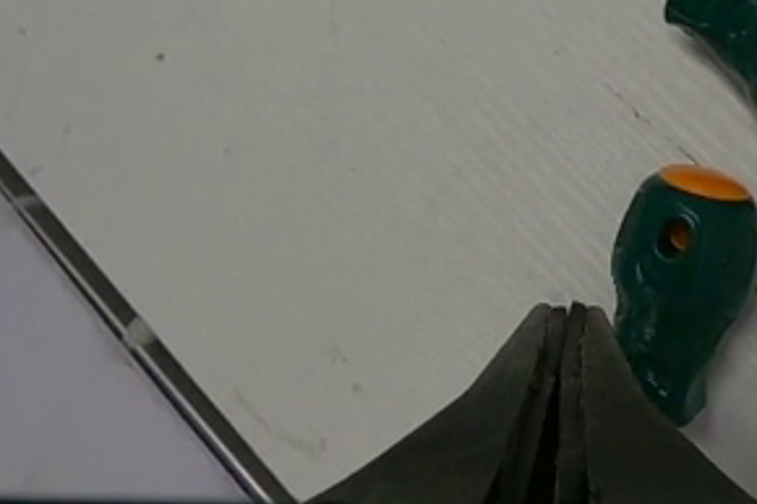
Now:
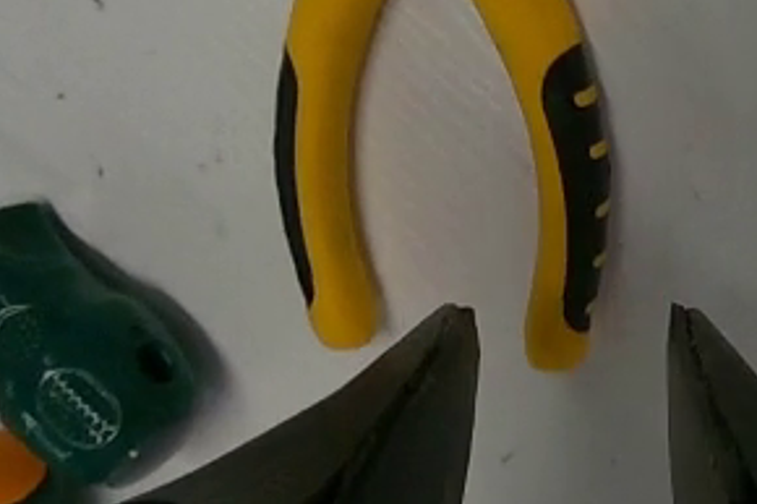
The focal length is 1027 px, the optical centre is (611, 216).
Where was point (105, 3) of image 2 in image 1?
out of view
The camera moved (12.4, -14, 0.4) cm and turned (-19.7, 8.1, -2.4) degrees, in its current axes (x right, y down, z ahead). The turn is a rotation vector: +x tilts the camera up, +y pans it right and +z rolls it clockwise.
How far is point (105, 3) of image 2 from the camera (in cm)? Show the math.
Match in image 1: out of view, so can't triangulate
Depth ≈ 19.5 cm
